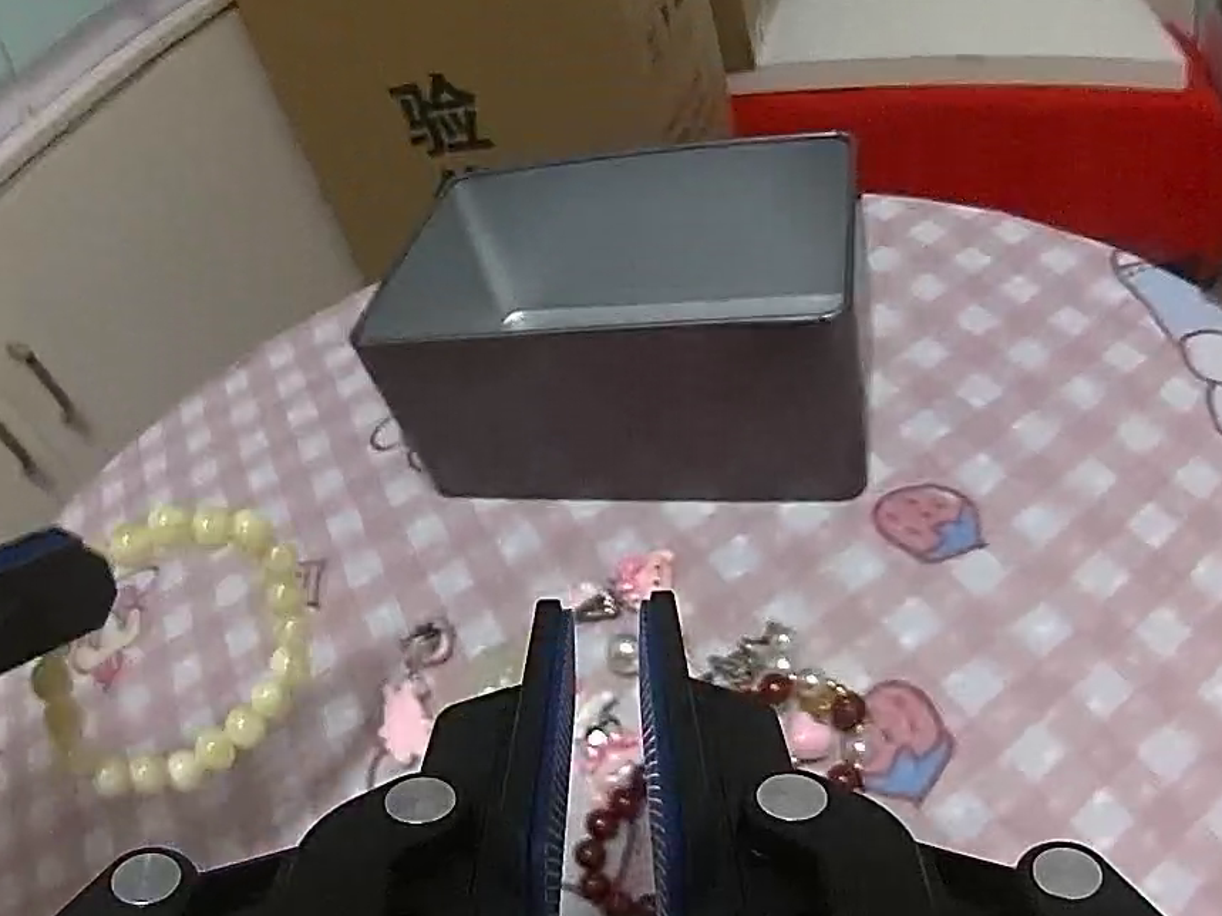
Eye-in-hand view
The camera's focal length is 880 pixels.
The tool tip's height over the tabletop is 0.090 m.
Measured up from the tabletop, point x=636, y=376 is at 0.053 m.
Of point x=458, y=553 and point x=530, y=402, point x=458, y=553 is lower.
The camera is 0.203 m above the tabletop.
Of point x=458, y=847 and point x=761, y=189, point x=458, y=847 is higher.
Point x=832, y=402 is 0.040 m above the tabletop.
